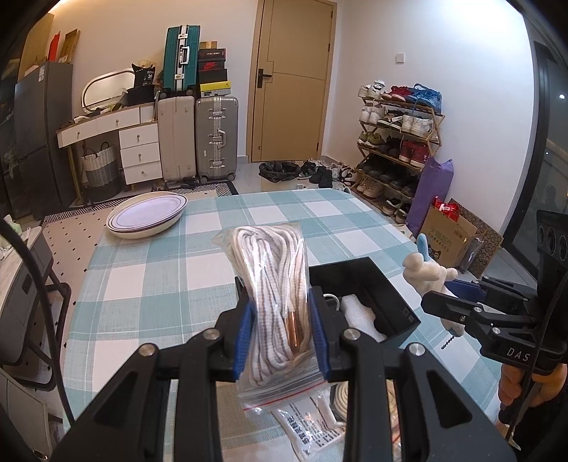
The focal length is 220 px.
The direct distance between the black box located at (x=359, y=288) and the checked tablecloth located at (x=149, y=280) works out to 32cm.
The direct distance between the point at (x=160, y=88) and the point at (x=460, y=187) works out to 235cm.
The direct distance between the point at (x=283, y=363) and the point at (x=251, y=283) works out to 5cm.
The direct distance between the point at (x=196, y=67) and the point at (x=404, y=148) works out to 171cm.
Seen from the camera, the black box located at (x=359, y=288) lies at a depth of 29cm.
